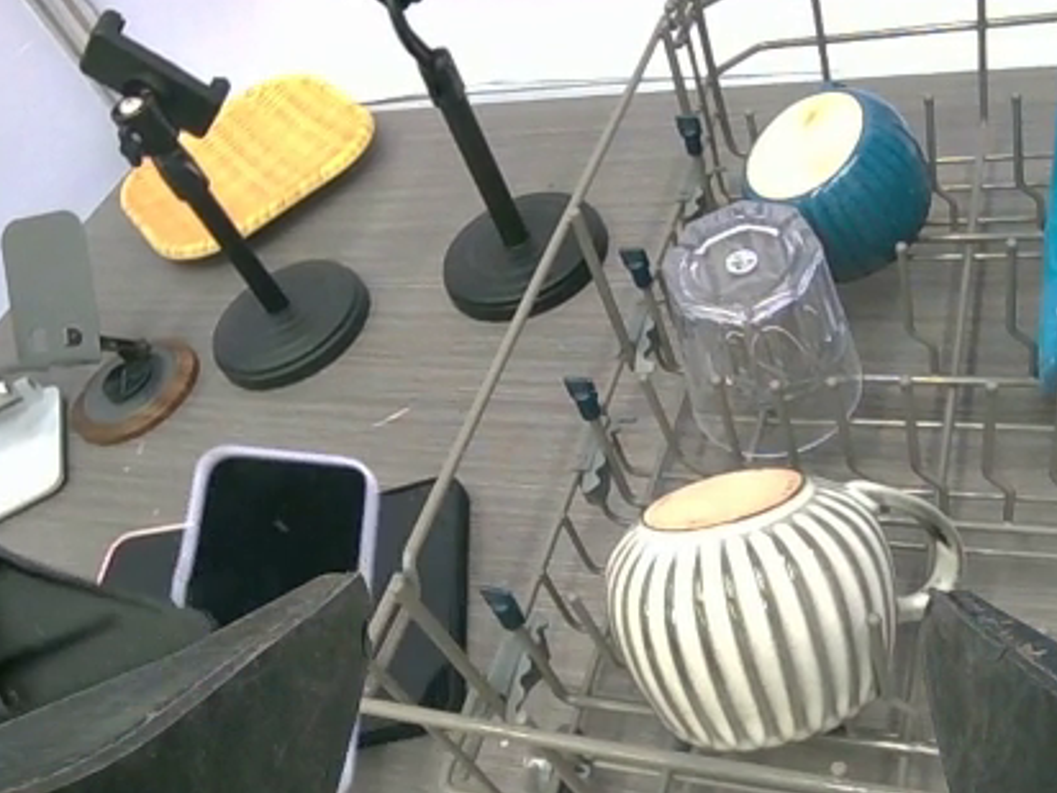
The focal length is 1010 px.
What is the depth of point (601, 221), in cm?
66.1
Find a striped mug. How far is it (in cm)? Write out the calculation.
Position in the image: (747, 583)
Edge pixels: (747, 471), (832, 727)
Apparent size = sqrt((832 - 747)^2 + (727 - 471)^2) = 270 px
True size ≈ 9.1 cm
Depth = focal length * true size / apparent size = 1010 * 9.1 / 270 = 34.0 cm
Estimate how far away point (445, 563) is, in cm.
51.7
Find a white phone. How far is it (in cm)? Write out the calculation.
Position in the image: (275, 519)
Edge pixels: (183, 530), (374, 550)
Apparent size = sqrt((374 - 183)^2 + (550 - 530)^2) = 192 px
True size ≈ 8.2 cm
Depth = focal length * true size / apparent size = 1010 * 8.2 / 192 = 43.1 cm
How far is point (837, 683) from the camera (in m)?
0.325
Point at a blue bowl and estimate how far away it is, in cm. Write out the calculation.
Position in the image: (840, 155)
Edge pixels: (781, 113), (912, 240)
Apparent size = sqrt((912 - 781)^2 + (240 - 113)^2) = 182 px
True size ≈ 8.8 cm
Depth = focal length * true size / apparent size = 1010 * 8.8 / 182 = 48.8 cm
